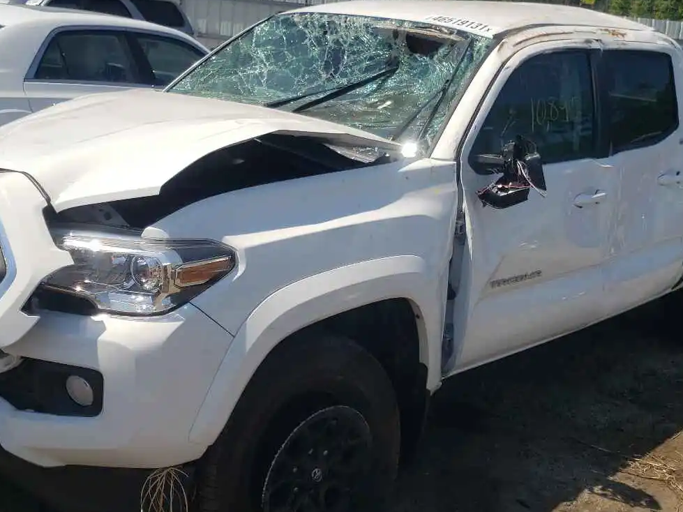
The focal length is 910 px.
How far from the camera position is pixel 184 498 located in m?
2.82

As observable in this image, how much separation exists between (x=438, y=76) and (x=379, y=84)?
0.84 ft

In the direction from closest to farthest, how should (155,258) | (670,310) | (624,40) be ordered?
(155,258) < (624,40) < (670,310)

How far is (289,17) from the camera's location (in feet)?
15.0

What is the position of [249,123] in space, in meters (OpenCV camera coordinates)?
(-0.32, -0.46, 3.13)

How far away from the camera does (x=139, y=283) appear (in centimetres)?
262

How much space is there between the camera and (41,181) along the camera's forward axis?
2.88 meters

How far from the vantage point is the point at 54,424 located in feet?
8.55

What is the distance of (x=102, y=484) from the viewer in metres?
2.75

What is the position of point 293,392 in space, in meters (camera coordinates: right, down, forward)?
(-0.15, 0.43, 2.92)

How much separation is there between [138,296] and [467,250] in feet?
4.62

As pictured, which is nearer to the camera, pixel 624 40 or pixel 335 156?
pixel 335 156

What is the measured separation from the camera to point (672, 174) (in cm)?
478

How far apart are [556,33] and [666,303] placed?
7.49ft

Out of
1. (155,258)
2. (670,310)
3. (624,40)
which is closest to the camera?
(155,258)

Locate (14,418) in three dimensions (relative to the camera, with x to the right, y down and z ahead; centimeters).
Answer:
(-95, 47, 265)

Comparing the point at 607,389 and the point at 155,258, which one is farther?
the point at 607,389

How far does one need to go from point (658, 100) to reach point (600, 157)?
74 centimetres

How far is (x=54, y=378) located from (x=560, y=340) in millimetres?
3946

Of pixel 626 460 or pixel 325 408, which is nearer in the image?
pixel 325 408

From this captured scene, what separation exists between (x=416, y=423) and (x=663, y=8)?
67093 mm

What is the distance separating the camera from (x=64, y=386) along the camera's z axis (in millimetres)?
2668

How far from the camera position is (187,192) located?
2971 millimetres
